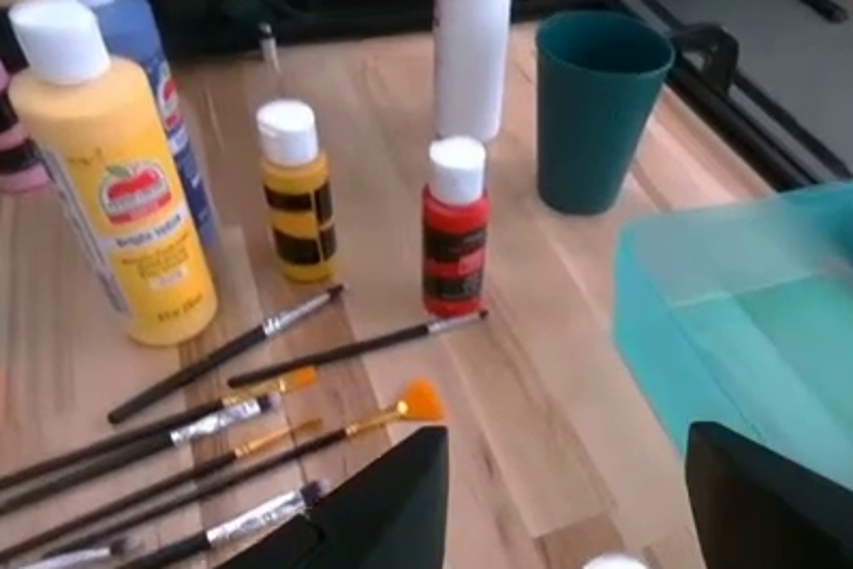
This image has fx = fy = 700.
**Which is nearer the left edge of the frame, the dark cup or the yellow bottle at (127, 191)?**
The yellow bottle

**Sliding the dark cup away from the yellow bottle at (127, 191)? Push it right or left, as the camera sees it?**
Right

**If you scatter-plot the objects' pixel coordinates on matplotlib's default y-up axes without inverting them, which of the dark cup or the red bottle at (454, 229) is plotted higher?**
The red bottle

